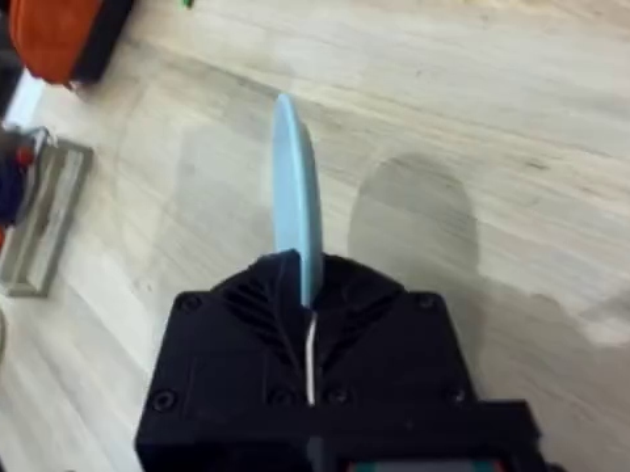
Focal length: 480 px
The camera depth at the spot at pixel <544, 30> is 27.9 cm.
The camera depth at the spot at pixel <628, 188> is 24.5 cm.
The camera depth at the spot at pixel <553, 28> is 27.7 cm.
The camera depth at the spot at pixel <561, 140> is 26.6 cm.
The camera depth at the spot at pixel <517, 62> is 28.5 cm.
The camera depth at the spot at pixel <592, 198> is 25.3 cm.
The spot at pixel <544, 30> and the spot at pixel <553, 28> are 0.5 cm apart.
Measured from the camera, the spot at pixel <479, 60> is 29.9 cm away.
